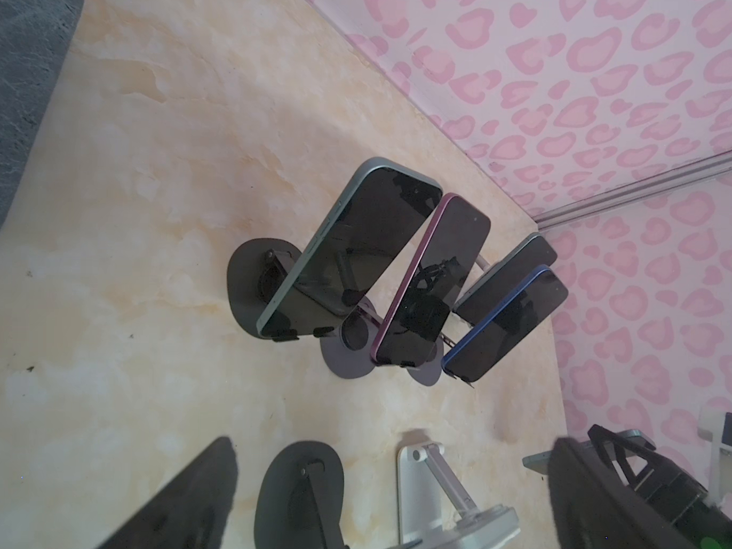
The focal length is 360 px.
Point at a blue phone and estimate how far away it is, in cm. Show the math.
Location: (538, 296)
Endpoints: (453, 376), (557, 277)
Size in pixels = √((557 − 453)² + (376 − 277)²) = 144 px
True size ≈ 14.6 cm
Depth = focal length × true size ÷ size in pixels = 360 × 14.6 ÷ 144 = 36.5 cm
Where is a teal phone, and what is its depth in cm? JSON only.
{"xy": [389, 198], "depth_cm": 20.7}
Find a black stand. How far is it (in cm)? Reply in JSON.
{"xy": [296, 532], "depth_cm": 27.6}
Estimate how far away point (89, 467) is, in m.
0.200
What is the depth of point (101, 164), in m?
0.239
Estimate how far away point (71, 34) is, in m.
0.217
